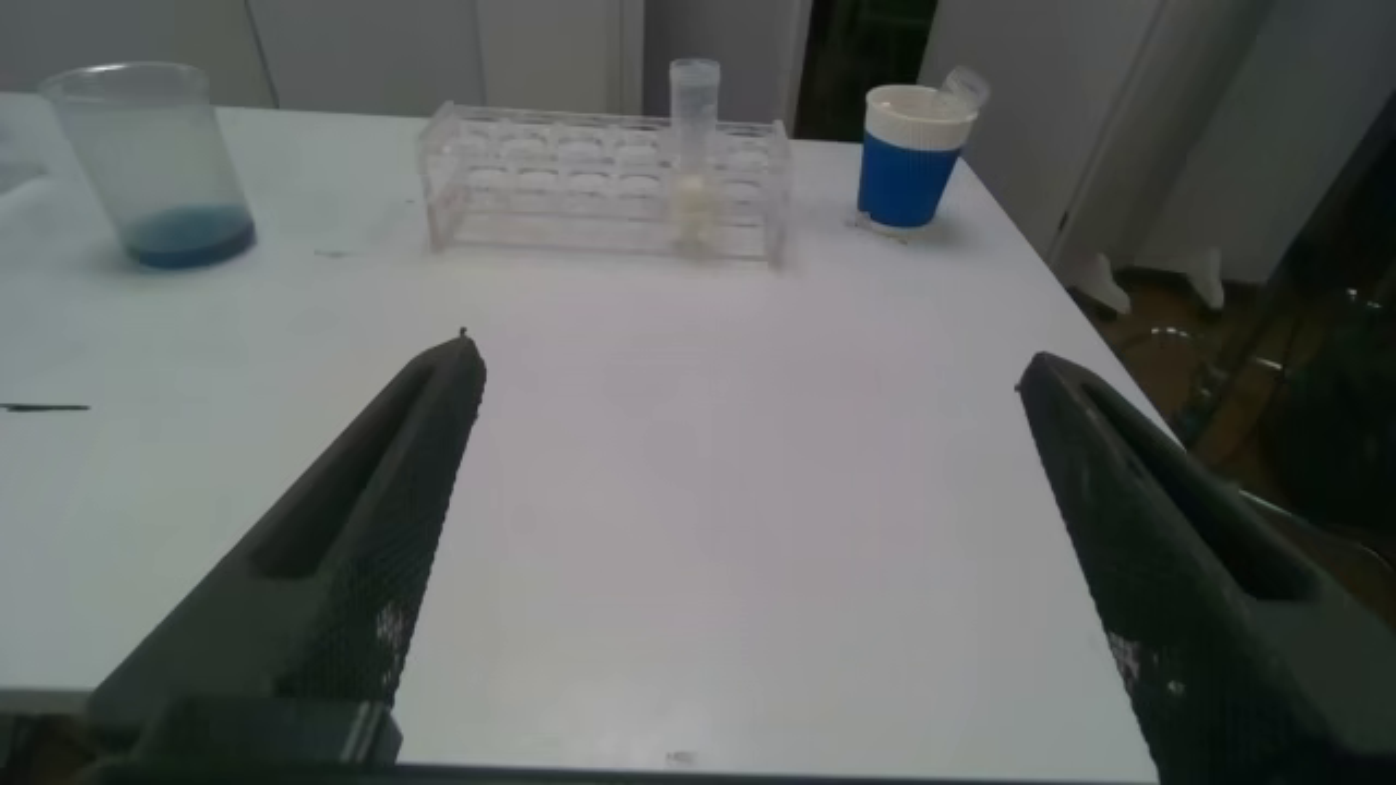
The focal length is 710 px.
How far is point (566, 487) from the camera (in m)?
0.324
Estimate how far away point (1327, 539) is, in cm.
125.7
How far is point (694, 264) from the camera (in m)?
0.482
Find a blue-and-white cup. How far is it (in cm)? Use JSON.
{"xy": [919, 123], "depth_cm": 47.6}
